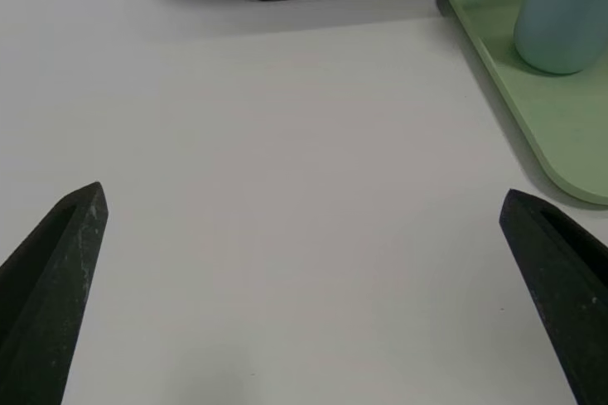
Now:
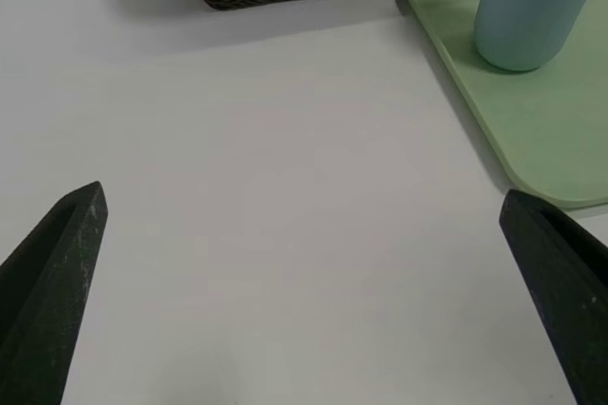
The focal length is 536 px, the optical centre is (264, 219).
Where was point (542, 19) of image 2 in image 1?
[586, 19]
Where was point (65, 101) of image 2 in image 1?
[103, 76]
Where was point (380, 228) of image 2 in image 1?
[409, 214]
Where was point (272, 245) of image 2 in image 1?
[299, 223]
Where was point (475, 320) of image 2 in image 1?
[503, 310]
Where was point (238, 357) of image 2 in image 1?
[257, 328]
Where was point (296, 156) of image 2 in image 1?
[328, 141]
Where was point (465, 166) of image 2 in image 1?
[499, 161]
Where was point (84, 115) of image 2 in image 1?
[120, 90]
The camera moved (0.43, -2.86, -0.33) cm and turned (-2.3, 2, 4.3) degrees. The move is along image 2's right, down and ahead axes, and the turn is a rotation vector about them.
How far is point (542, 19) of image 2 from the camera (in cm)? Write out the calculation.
Match in image 1: (586, 19)
Lens distortion: small
Without the rotation = (586, 19) rotated by (2.3, -2, -4.3) degrees = (550, -25)
Shift in y = -25 - 19 = -44 px
Pixels from centre = -25 - 219 = -244 px
Depth = (focal length × move down - pixels from centre × move ahead) / shift = (536 × (-2.86) - (-244) × (-0.33)) / (-44) = (-1532.96 - 80.52) / (-44) = -1613.48 / (-44) = 36.7 cm
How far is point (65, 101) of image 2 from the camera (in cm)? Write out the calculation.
Match in image 1: (103, 76)
Lens distortion: small
Without the rotation = (103, 76) rotated by (2.3, -2, -4.3) degrees = (69, 64)
Shift in y = 64 - 101 = -37 px
Pixels from centre = 64 - 219 = -155 px
Depth = (focal length × move down - pixels from centre × move ahead) / shift = (536 × (-2.86) - (-155) × (-0.33)) / (-37) = (-1532.96 - 51.15) / (-37) = -1584.11 / (-37) = 42.8 cm
